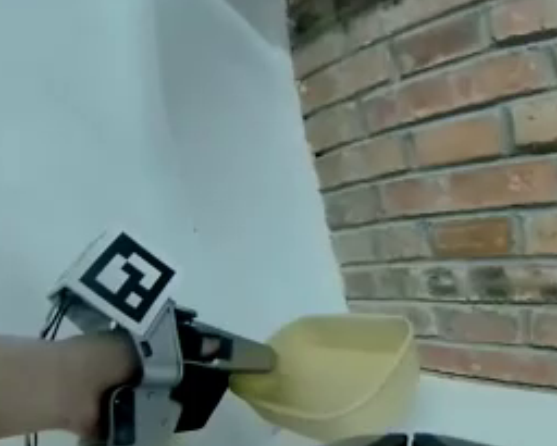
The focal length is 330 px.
Operator: Hey, which is nearer the camera, the surface at <275, 7> or the surface at <299, 362>?
Robot: surface at <299, 362>
Operator: For this image, determine the depth of the surface at <320, 229>. Use millimeters. Just the number.
Robot: 523
Operator: Which is the closer of the two, the surface at <320, 296> or the surface at <114, 209>?
Robot: surface at <114, 209>
Operator: I need the actual distance from the surface at <320, 296> to the surface at <392, 44>, not the on-screen one. Use millimeters. Just the number.
Robot: 373
Operator: What distance is the surface at <183, 81> from the camera at, in millimeters? Just the number.
Robot: 444
Operator: At what distance from the camera does the surface at <392, 44> appear, in millimeters? Just the number.
Robot: 380
